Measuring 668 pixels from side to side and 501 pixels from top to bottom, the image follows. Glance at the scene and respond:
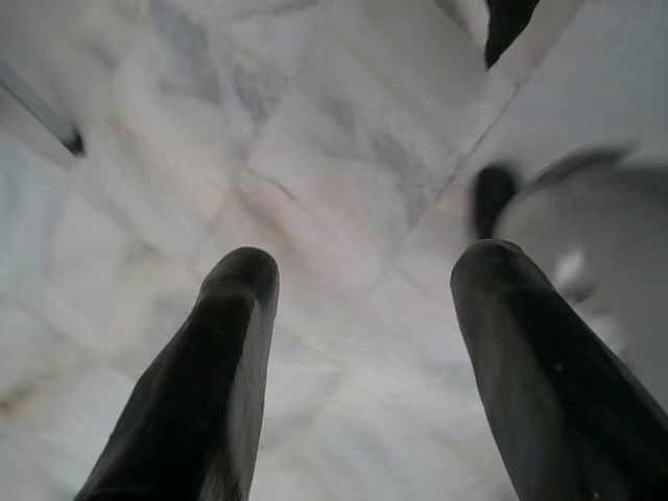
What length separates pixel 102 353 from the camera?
813 mm

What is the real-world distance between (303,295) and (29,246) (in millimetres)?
584

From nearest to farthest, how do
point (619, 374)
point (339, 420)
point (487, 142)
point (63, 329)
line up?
point (619, 374)
point (487, 142)
point (339, 420)
point (63, 329)

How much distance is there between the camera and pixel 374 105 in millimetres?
589

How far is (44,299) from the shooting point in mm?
828

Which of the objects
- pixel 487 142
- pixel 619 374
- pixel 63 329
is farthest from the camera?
pixel 63 329

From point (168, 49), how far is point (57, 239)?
0.431 meters

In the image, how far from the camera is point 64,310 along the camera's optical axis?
0.821 meters

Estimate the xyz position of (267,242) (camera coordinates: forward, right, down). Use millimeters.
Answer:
(658, -113, -14)

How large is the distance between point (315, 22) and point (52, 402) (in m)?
0.881

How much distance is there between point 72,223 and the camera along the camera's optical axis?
30.43 inches

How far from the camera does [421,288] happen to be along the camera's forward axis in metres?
0.621

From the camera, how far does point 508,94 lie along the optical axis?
0.552 meters

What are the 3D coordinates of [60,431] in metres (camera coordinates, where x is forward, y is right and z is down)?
(0.850, -0.578, 0.371)

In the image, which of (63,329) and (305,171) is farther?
(63,329)

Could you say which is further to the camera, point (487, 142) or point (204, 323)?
point (487, 142)

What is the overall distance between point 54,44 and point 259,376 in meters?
0.869

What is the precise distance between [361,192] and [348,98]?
0.134 meters

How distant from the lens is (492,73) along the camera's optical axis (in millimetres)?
551

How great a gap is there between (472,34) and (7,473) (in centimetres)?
122.0

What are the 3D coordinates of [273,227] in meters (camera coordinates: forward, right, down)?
(0.650, -0.101, -0.038)

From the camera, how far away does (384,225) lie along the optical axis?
617mm

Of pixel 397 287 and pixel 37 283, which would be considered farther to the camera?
pixel 37 283
